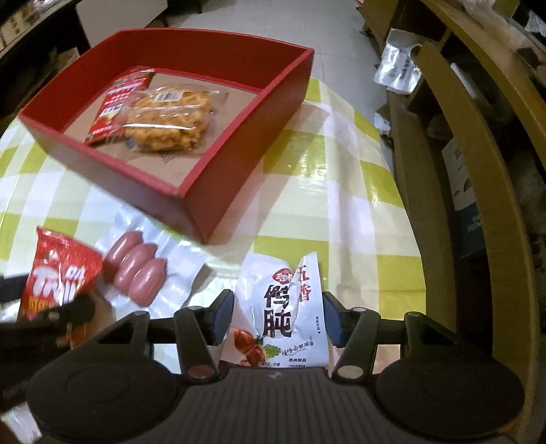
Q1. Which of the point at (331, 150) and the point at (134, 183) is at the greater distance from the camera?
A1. point at (331, 150)

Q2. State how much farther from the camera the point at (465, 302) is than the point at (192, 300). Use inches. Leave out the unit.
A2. 5.8

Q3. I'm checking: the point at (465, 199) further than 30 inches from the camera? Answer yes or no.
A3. no

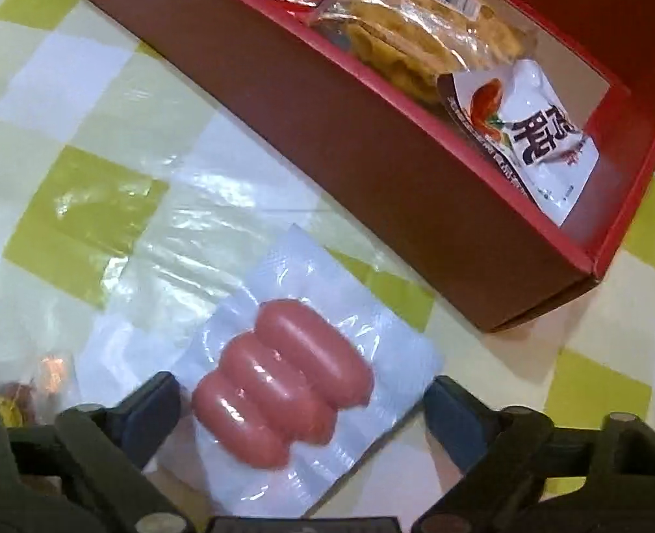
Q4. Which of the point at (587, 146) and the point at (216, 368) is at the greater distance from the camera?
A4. point at (587, 146)

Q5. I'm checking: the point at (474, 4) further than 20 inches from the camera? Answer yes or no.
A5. no

